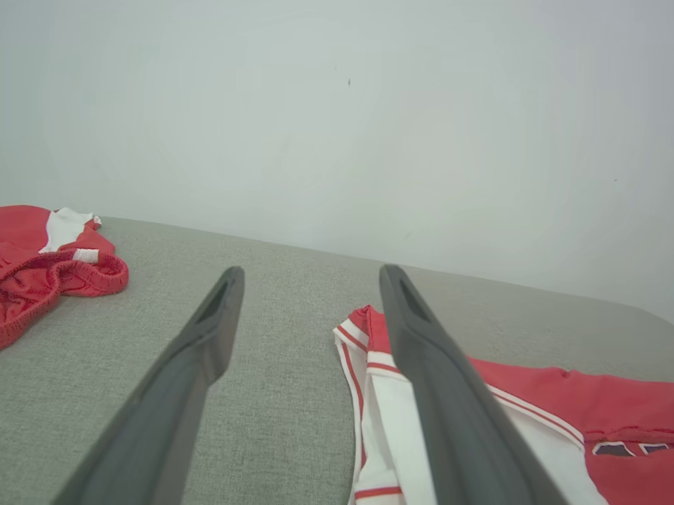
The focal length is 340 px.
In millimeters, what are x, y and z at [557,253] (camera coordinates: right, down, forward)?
(469, 3, 761)

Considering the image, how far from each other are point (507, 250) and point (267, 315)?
600mm

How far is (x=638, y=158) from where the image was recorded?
0.701 meters

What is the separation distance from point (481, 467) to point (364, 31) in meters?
0.630

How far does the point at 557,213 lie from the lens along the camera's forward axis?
2.375 feet

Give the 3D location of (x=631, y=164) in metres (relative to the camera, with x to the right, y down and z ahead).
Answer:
(0.578, -0.173, 0.704)

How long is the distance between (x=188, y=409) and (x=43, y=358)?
24.0 cm

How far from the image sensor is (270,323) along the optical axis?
310mm

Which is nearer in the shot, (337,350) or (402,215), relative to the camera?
(337,350)

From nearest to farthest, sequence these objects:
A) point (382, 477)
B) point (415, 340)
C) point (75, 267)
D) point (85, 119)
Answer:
point (415, 340) → point (382, 477) → point (75, 267) → point (85, 119)

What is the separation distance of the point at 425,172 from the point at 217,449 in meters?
0.579

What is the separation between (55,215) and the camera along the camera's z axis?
0.359m

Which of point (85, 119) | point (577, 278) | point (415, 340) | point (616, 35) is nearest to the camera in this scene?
point (415, 340)

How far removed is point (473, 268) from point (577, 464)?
0.547 m

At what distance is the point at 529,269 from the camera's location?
2.517 feet

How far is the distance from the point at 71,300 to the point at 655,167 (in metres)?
0.994

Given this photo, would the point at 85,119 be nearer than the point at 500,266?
Yes

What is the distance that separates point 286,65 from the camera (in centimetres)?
55.4

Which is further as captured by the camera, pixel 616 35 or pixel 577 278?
pixel 577 278

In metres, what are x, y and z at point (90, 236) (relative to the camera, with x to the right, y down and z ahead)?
(-0.268, -0.018, 0.349)

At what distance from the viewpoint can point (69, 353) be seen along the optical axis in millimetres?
227

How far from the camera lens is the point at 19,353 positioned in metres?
0.218

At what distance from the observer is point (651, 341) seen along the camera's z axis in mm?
497
